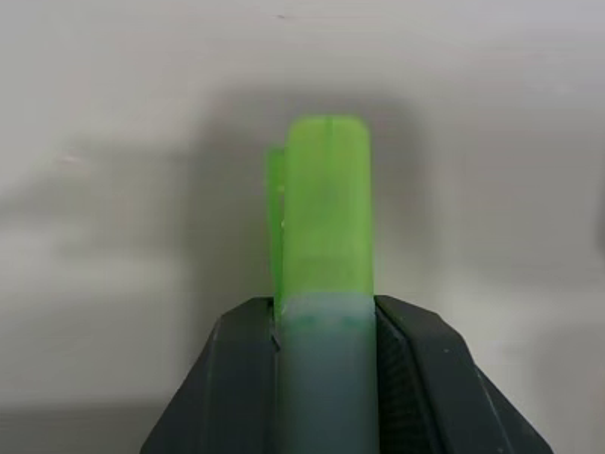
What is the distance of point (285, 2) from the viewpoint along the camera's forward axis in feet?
0.422

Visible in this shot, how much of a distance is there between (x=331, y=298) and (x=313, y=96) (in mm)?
50

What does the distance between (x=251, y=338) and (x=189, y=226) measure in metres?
0.034

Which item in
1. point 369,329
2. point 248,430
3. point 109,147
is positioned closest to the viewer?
point 248,430

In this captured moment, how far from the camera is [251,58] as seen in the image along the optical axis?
0.122 metres

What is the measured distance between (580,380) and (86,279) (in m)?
0.092

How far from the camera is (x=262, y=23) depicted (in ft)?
0.414

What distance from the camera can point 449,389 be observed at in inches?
2.73

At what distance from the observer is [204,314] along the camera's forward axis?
10.2 cm

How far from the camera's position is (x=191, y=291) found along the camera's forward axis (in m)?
0.104

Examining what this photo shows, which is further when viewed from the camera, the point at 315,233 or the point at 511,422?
the point at 315,233

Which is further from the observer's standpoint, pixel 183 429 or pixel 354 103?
pixel 354 103

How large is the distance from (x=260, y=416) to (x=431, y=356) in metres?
0.024

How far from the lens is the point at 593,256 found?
0.121 metres

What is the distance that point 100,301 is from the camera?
101 mm

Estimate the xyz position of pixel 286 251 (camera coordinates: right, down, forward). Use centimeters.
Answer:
(-0.3, 0.4, 9.4)

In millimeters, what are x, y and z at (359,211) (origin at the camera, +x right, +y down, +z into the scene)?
(9, -2, 96)

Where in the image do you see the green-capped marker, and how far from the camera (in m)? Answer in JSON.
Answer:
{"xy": [324, 360], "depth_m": 0.085}
